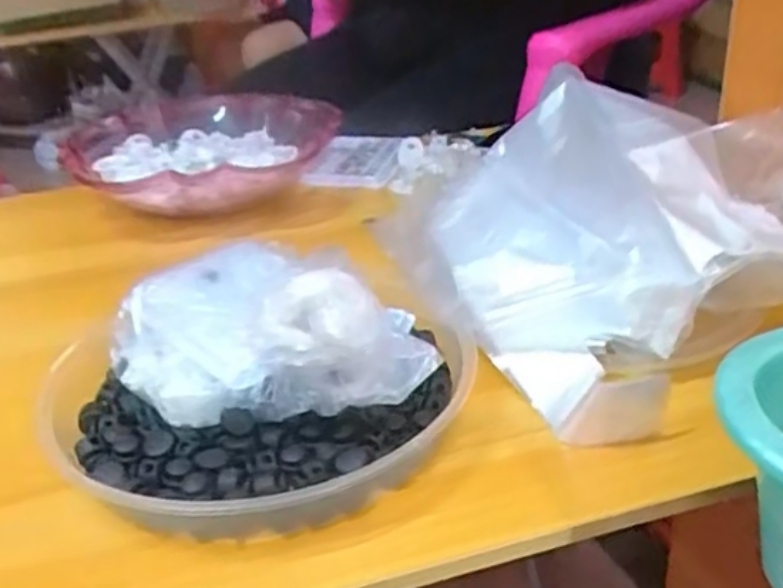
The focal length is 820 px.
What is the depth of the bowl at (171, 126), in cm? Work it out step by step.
Opposite edges: (57, 158), (338, 129)
Actual span ≈ 27.1 cm
Span in pixels = √((338 − 57)² + (158 − 129)²) = 282 px
Distance from the camera = focal length × actual span ÷ span in pixels = 820 × 27.1 ÷ 282 = 78.8 cm
